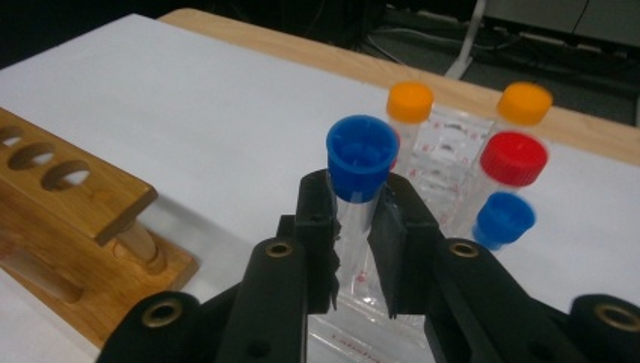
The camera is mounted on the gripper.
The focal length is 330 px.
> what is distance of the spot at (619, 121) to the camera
1.33 meters
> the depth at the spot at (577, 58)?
1.68 meters
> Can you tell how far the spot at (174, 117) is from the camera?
0.34 meters
